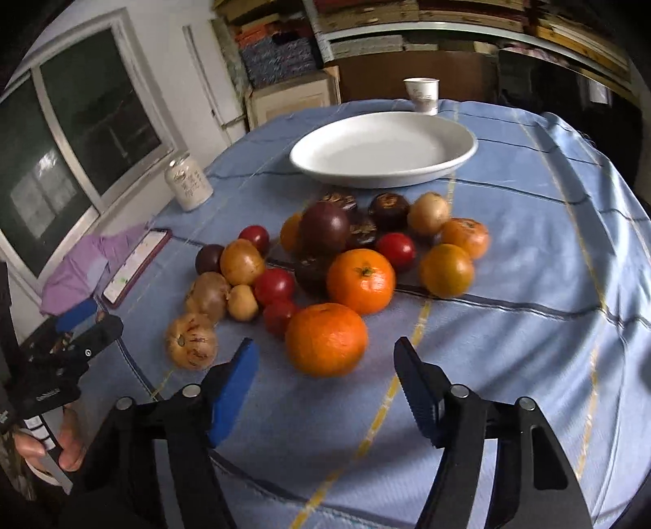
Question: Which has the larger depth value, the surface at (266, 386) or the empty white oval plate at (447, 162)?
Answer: The empty white oval plate at (447, 162).

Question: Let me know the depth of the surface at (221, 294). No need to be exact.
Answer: 186mm.

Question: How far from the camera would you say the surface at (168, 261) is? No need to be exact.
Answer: 298mm.

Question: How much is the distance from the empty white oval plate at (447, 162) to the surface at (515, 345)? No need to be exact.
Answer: 180mm.

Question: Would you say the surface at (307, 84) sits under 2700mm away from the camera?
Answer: Yes.

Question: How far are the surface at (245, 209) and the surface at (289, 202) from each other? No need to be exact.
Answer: 67mm.

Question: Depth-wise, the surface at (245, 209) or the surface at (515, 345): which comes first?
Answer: The surface at (515, 345).

